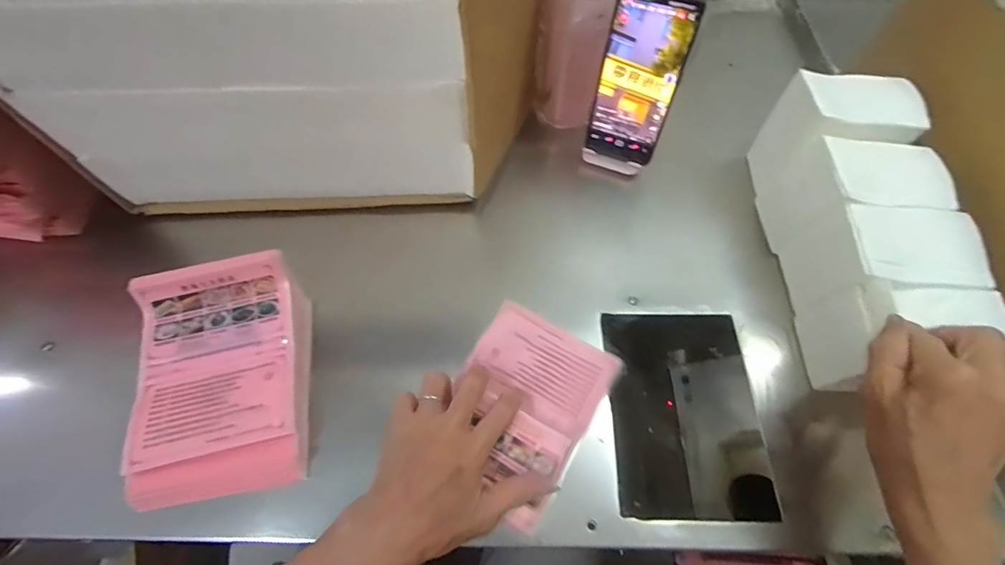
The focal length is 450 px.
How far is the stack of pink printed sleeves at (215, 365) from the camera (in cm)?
36.8
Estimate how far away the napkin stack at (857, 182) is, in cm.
41.8
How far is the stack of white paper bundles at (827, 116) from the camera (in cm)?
44.7
